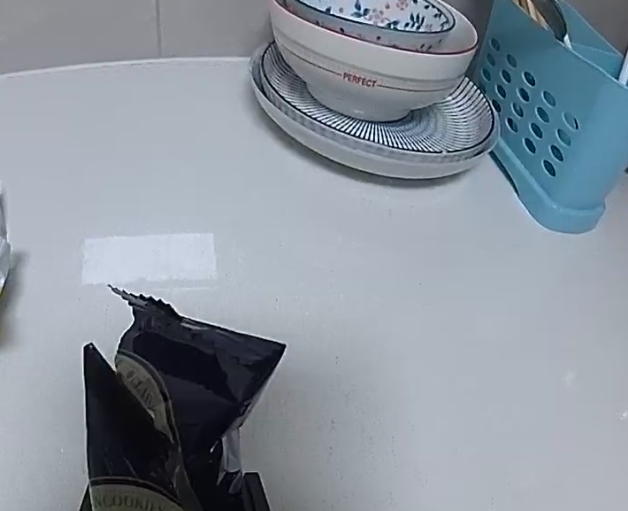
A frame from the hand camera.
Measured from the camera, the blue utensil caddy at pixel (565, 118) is 353 mm away.
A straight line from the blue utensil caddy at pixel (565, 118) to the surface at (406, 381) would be 224 mm long.
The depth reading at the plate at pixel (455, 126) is 422 mm.
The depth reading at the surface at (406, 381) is 283 mm.
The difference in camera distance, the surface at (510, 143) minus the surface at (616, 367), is 89 mm.
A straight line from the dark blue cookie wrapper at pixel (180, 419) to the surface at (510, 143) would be 389 mm long.
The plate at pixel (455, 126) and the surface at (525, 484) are 272 mm apart.
